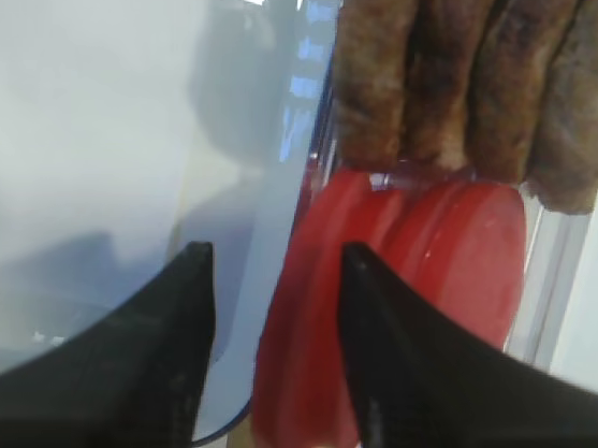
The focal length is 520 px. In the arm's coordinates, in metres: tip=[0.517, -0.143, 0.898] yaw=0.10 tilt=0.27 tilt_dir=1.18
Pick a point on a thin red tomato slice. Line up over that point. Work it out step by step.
Thin red tomato slice: pixel (468, 276)
Going straight down, the gripper lands at: (274, 270)
Offset right in the picture ≈ 0.063 m
Offset up in the picture ≈ -0.011 m
Picture right, in the arm's axes = (cos(yaw), sin(yaw)) = (cos(0.10), sin(0.10)) = (0.995, 0.100)
Picture up, in the arm's axes = (-sin(yaw), cos(yaw)) = (-0.100, 0.995)
Move = offset right · picture right + offset up · picture up = 0.063 · (0.995, 0.100) + (-0.011) · (-0.100, 0.995) = (0.064, -0.005) m
Goal = tip + move = (0.517, -0.143) + (0.064, -0.005) = (0.581, -0.148) m
Length of the move = √(0.064² + (-0.005)²) = 0.064 m
Already lined up (within 0.02 m)? 0.064 ≥ 0.02, so no
